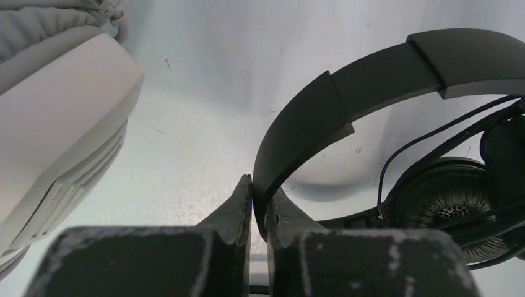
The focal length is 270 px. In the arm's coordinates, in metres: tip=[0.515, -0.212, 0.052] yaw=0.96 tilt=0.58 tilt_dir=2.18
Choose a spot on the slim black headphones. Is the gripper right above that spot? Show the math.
Slim black headphones: at (454, 195)
Spot straight below the gripper: (249, 157)
Offset right in the picture ≈ 0.113 m
Offset up in the picture ≈ -0.011 m
Picture right, in the arm's axes = (cos(yaw), sin(yaw)) = (cos(0.96), sin(0.96)) = (0.574, 0.819)
Picture up, in the arm's axes = (-sin(yaw), cos(yaw)) = (-0.819, 0.574)
Move = offset right × picture right + offset up × picture up = 0.113 × (0.574, 0.819) + (-0.011) × (-0.819, 0.574) = (0.074, 0.086) m
New position = tip + move = (0.515, -0.212) + (0.074, 0.086) = (0.589, -0.126) m
Distance to move = √(0.074² + 0.086²) = 0.113 m
Lined up (within 0.02 m)? 0.113 ≥ 0.02, so no
